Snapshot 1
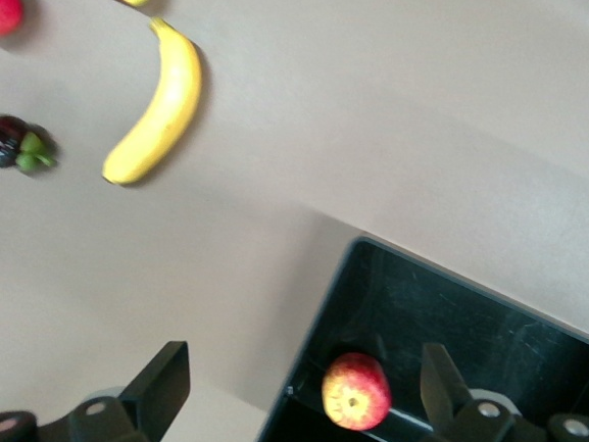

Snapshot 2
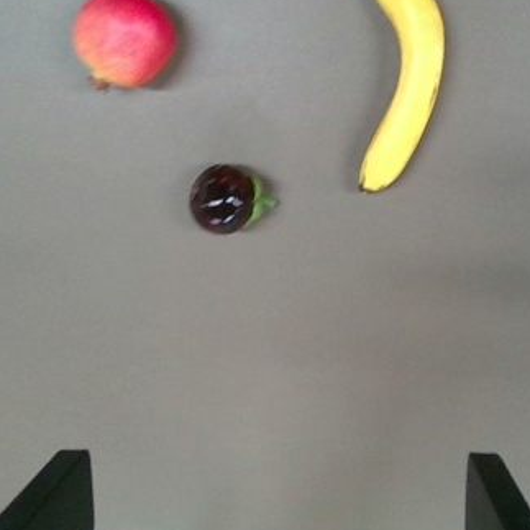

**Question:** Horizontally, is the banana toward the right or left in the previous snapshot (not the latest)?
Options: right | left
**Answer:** left

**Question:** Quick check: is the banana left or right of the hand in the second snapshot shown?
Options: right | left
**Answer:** right

